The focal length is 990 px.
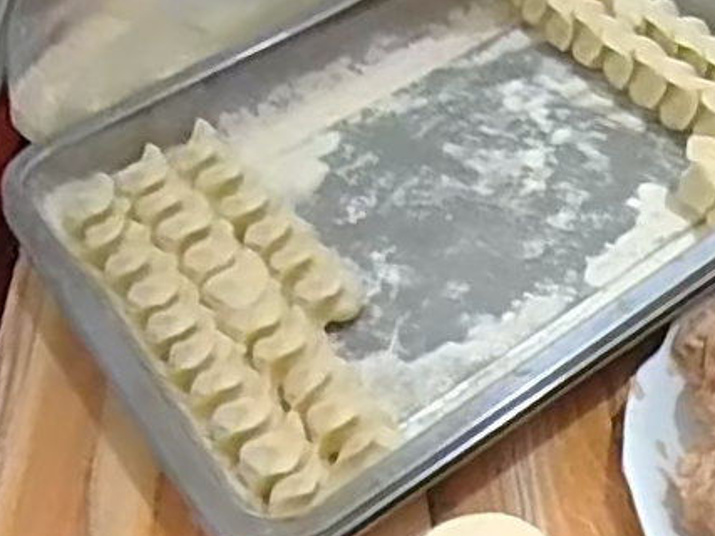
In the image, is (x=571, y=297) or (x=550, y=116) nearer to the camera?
(x=571, y=297)

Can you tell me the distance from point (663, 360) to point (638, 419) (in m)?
0.033

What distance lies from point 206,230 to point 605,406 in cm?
22.0

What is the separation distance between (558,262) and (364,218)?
0.109 metres

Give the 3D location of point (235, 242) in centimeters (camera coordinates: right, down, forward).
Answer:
(-5.8, -1.1, 52.3)

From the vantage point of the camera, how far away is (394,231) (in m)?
0.535

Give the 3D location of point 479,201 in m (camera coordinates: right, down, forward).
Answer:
(0.066, -0.035, 0.536)

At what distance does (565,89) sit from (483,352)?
0.615 ft

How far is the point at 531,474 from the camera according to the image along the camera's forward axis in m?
0.443

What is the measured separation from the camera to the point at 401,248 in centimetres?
52.5

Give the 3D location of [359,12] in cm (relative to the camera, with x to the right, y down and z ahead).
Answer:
(0.5, -14.7, 62.0)

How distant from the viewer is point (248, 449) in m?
0.437

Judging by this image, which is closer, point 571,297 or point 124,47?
point 571,297

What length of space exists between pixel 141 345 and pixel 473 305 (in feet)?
0.506

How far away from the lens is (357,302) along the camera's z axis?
0.497 meters

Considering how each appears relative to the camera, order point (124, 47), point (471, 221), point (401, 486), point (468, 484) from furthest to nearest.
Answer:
point (124, 47) > point (471, 221) > point (468, 484) > point (401, 486)

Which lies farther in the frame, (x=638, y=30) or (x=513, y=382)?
(x=638, y=30)

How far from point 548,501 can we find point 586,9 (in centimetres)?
29.6

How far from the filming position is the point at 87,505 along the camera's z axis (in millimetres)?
499

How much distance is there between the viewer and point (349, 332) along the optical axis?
0.495 meters

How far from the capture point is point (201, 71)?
1.951ft

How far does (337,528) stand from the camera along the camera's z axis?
39.0cm

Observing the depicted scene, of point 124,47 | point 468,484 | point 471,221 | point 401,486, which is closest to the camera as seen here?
point 401,486
